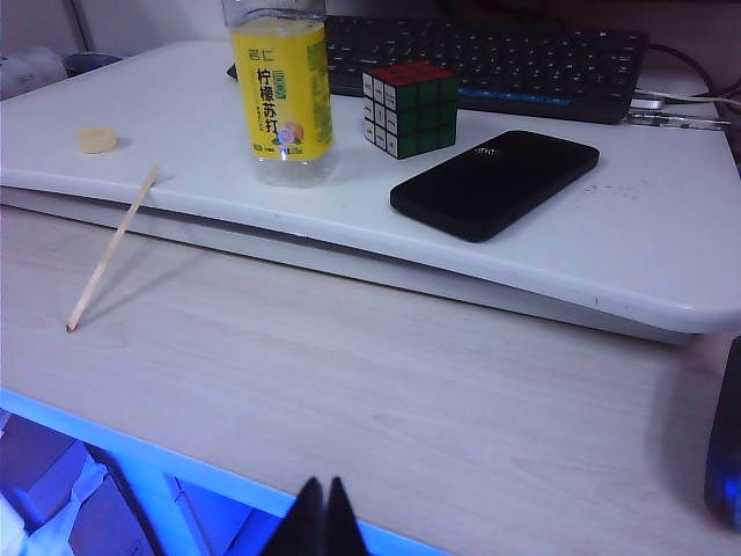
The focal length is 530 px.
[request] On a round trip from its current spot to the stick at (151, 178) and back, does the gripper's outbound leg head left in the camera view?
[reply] yes
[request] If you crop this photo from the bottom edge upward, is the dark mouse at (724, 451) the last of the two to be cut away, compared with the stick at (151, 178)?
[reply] no
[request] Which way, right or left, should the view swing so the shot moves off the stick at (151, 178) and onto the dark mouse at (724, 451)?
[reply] right
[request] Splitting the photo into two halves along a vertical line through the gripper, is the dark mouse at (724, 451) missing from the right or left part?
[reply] left
